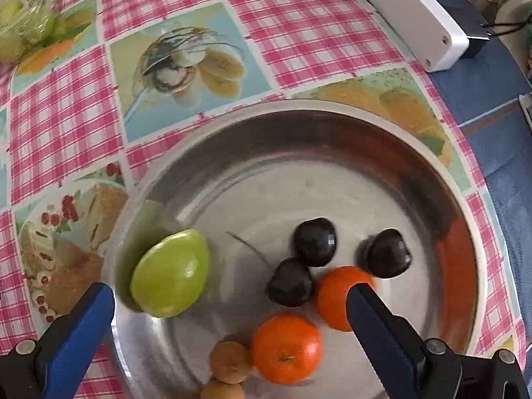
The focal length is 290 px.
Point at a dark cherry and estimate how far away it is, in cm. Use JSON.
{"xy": [315, 238], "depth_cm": 15.4}
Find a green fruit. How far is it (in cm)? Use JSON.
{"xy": [170, 275], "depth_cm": 14.7}
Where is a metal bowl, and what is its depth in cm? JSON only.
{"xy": [267, 168], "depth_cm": 18.5}
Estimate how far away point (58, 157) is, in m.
0.21
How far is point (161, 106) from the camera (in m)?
0.21
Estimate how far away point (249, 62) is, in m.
0.21
